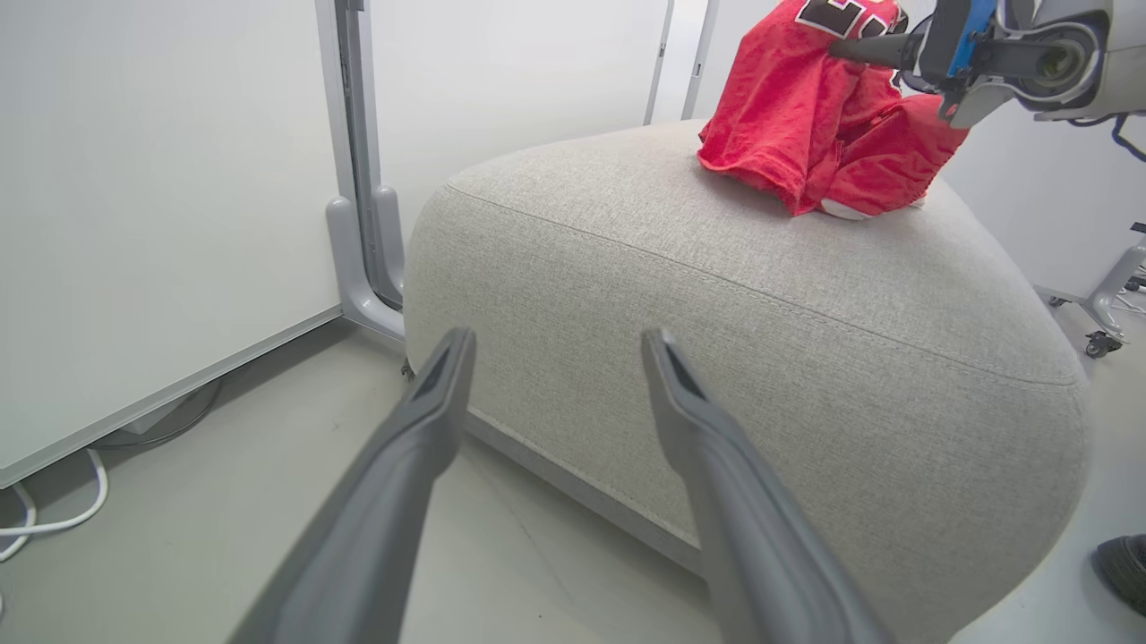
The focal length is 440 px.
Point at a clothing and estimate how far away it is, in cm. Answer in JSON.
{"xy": [806, 115], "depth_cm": 32.6}
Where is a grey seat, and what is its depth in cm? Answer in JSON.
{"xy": [715, 296], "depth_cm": 29.2}
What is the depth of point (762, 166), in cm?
32.2
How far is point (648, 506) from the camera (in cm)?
37.2
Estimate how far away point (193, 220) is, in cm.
45.4
